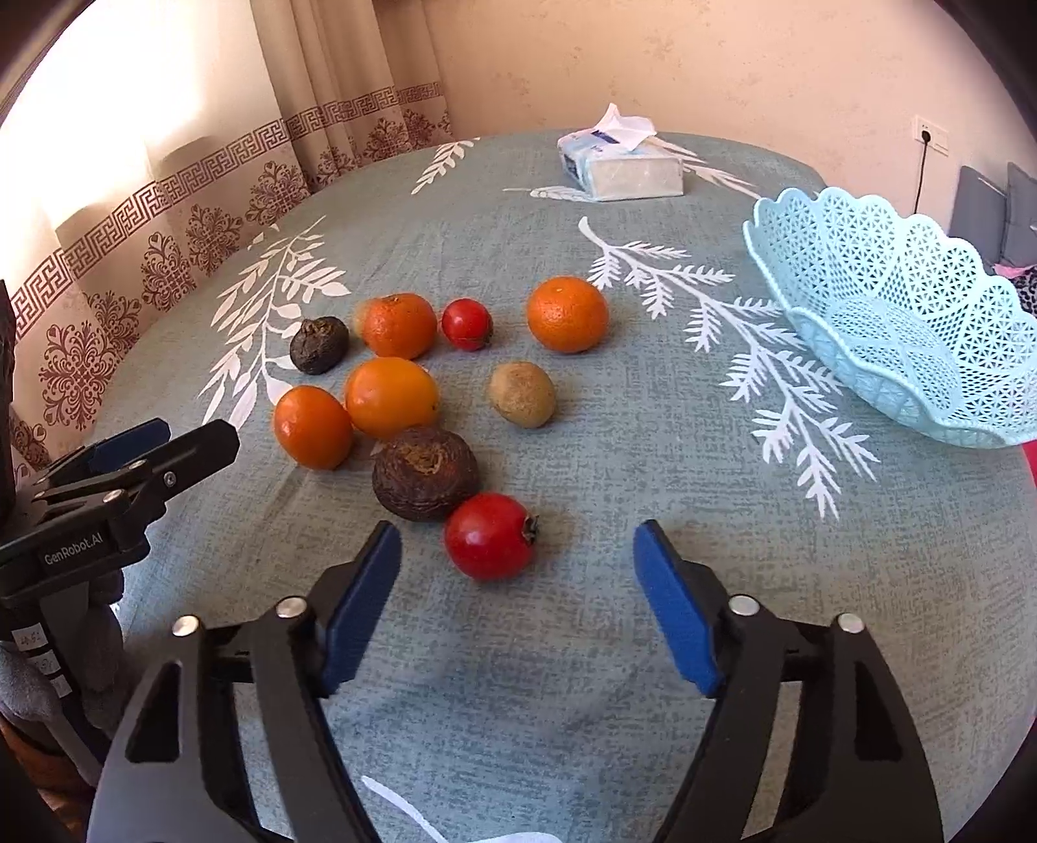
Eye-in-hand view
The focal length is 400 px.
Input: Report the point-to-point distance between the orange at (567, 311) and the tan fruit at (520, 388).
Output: 1.9 in
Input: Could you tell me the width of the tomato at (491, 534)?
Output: 1.1 in
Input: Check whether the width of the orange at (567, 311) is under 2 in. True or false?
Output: true
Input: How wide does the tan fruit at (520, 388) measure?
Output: 1.1 in
